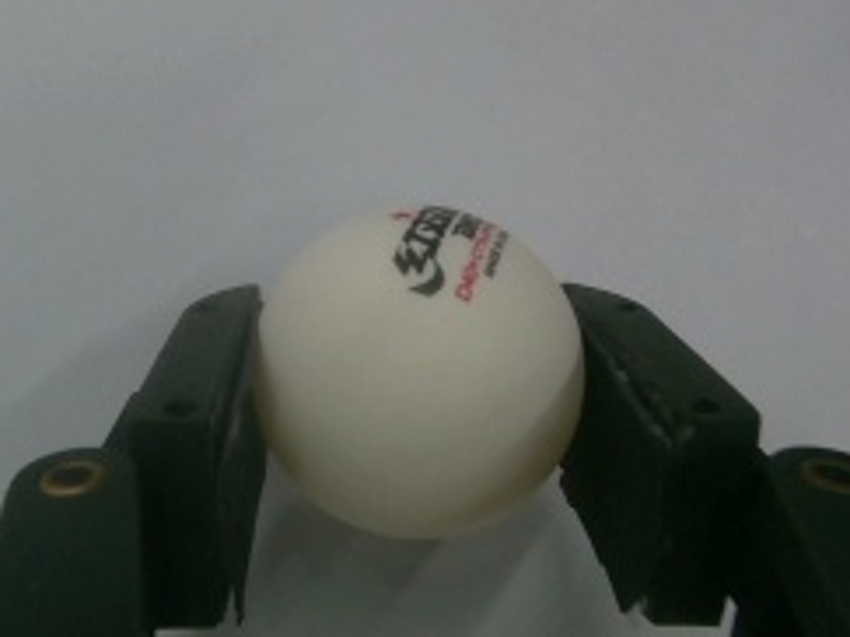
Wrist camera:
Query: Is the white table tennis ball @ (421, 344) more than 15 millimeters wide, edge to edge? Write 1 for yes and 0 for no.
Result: 1
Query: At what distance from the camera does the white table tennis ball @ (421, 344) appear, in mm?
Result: That's 66 millimeters.
